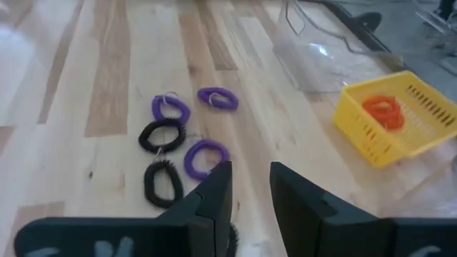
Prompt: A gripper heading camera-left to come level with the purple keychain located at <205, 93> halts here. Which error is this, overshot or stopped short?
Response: stopped short

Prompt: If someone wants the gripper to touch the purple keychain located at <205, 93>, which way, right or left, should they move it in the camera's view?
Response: left

